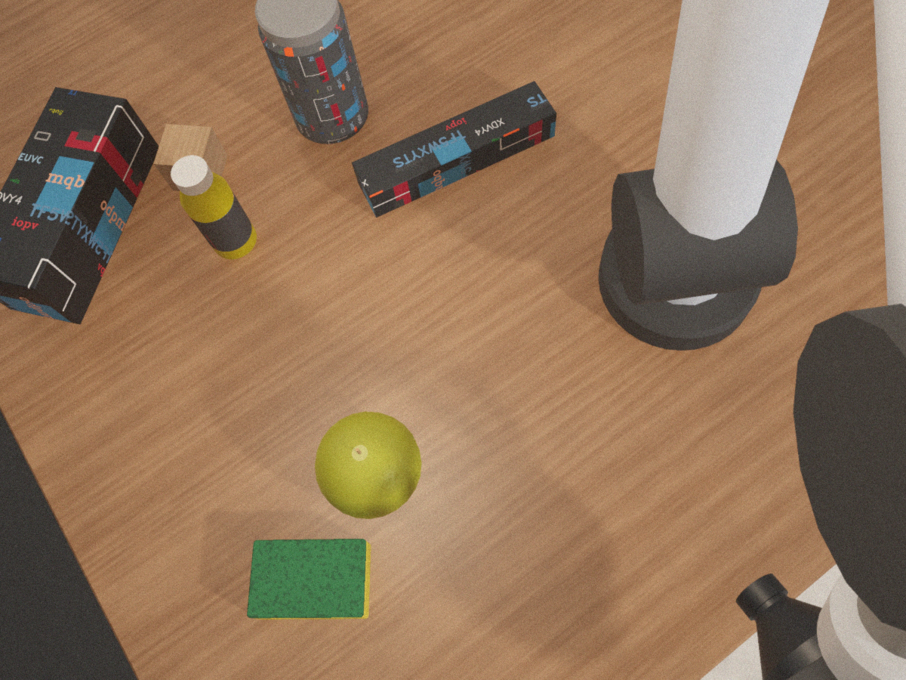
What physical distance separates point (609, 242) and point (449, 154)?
167 millimetres

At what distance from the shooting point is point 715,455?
62.5 cm

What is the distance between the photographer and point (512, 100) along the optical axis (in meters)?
0.724

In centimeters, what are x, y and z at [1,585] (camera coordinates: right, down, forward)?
(-61.2, 33.2, 105.5)

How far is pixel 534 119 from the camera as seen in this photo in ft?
2.344

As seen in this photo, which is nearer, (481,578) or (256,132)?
(481,578)

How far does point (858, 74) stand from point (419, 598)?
2.089 ft

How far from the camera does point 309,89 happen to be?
684 mm

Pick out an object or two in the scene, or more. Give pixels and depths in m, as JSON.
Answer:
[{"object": "bottle", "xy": [214, 208], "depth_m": 0.649}]

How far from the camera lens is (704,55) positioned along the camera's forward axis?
44.2 centimetres

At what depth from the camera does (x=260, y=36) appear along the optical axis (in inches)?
25.83

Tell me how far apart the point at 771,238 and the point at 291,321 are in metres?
0.401

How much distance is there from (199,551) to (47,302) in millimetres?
251

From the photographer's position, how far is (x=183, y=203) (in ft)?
2.134

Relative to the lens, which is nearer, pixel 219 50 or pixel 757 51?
pixel 757 51

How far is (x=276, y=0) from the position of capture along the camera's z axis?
2.114 ft

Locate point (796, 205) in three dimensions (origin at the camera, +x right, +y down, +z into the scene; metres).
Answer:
(0.311, -0.121, 0.704)

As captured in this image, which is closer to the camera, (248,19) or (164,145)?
(164,145)
